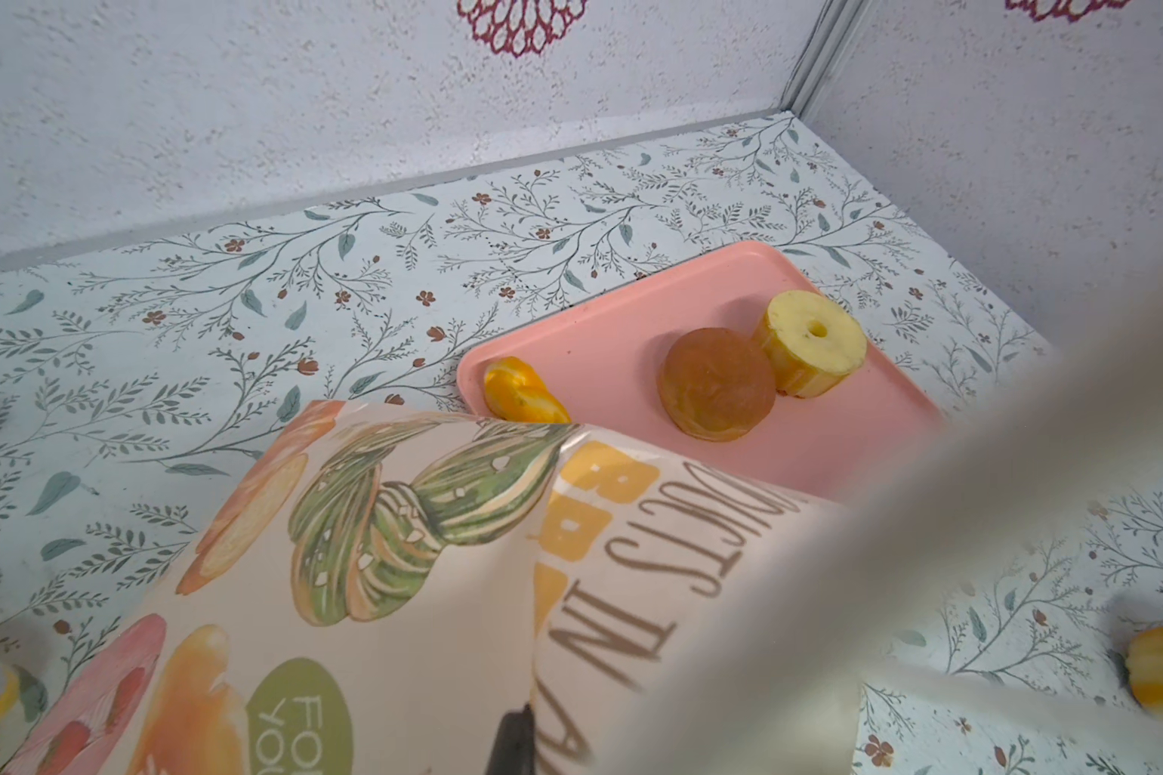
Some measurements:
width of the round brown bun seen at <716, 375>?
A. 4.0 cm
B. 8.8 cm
B.
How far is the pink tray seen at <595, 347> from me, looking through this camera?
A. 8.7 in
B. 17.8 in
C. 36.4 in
B.
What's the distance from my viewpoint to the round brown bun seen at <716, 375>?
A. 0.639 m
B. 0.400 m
B.
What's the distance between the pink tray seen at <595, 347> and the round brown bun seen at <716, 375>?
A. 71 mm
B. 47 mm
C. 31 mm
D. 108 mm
D.
